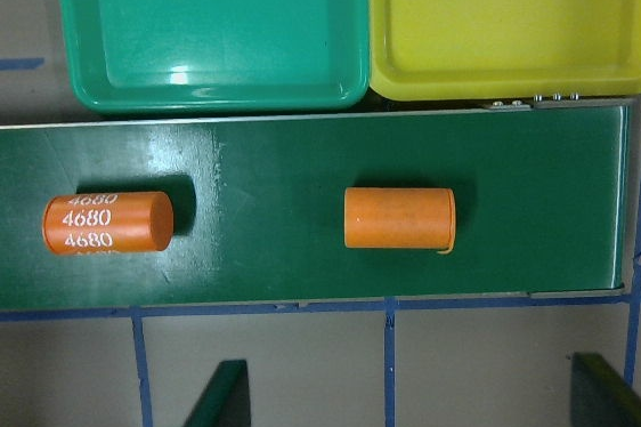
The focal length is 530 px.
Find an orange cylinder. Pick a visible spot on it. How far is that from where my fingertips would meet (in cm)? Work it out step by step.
Where the fingertips would meet: at (406, 368), depth ≈ 16.0 cm
Orange cylinder: at (110, 222), depth ≈ 39.5 cm
Forward = object depth − fingertip depth = 39.5 − 16.0 = 23.5 cm
Right of the fingertips ≈ -20.4 cm
Down from the fingertips ≈ -2.4 cm
Distance = √(forward² + right² + down²) = √(23.5² + (-20.4)² + (-2.4)²) = 31.2 cm
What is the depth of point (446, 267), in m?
0.434
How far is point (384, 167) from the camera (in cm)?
41.9
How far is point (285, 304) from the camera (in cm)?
50.6
